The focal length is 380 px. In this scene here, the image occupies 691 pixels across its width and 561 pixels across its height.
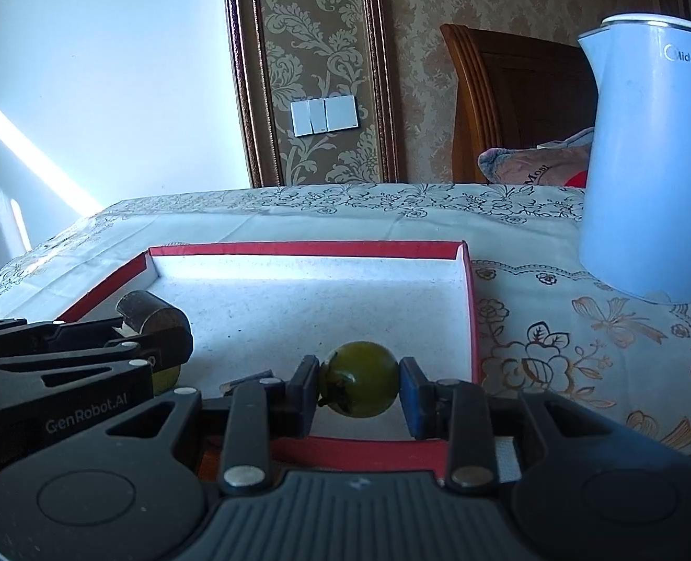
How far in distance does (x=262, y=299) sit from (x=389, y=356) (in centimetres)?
20.2

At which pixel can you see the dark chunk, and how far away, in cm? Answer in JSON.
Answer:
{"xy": [151, 312], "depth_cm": 17.9}

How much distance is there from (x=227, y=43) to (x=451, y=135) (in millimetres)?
741

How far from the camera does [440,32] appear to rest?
3.319 feet

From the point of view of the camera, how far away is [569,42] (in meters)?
1.221

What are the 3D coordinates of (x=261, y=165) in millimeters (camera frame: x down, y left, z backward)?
(-284, 211, -925)

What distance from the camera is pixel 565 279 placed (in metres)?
0.291

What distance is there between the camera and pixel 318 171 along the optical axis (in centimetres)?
99.7

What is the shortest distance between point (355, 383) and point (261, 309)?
19.3 cm

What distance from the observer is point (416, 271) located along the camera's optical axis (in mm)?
312

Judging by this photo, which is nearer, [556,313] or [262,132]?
[556,313]

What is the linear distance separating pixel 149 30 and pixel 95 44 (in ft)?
0.492

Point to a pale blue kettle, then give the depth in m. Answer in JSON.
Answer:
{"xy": [668, 158], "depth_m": 0.208}

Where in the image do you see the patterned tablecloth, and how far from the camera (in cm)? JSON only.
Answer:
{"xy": [605, 336], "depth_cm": 22.2}

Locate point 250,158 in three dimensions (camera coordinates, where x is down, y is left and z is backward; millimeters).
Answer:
(-296, 234, -900)

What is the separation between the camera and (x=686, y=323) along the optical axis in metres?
0.211

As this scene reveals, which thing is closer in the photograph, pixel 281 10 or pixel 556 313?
pixel 556 313

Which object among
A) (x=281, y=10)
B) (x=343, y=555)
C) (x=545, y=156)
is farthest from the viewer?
(x=545, y=156)

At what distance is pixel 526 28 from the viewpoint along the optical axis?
1.118 m

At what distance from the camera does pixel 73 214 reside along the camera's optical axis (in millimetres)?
848

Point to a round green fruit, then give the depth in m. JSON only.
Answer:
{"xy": [360, 379], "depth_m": 0.130}
